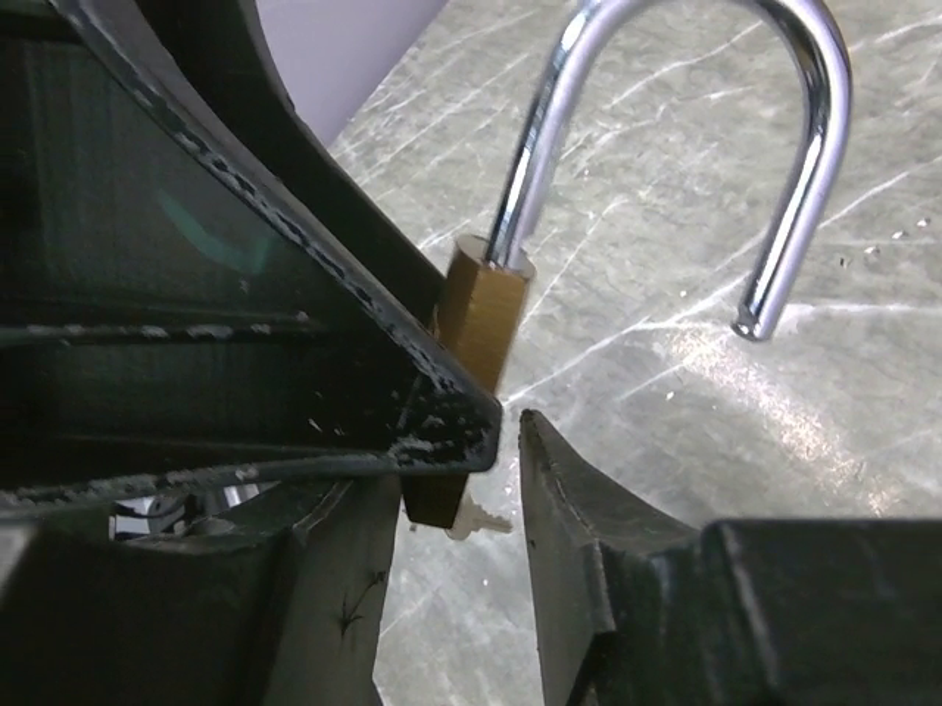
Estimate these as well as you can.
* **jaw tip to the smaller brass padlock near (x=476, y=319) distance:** 56 mm
